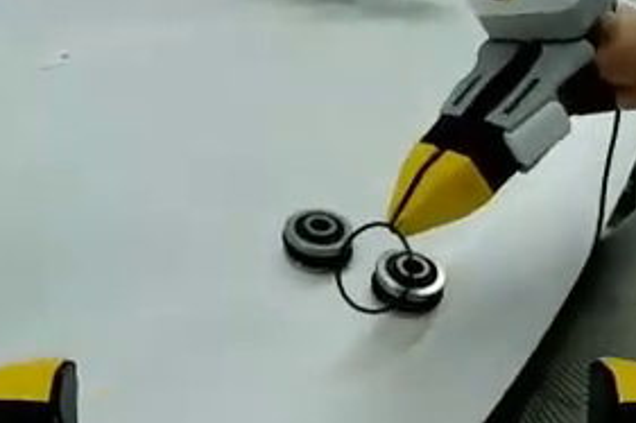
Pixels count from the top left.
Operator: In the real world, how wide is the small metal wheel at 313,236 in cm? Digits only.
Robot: 3.8
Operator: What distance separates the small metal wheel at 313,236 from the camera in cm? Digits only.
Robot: 28.5
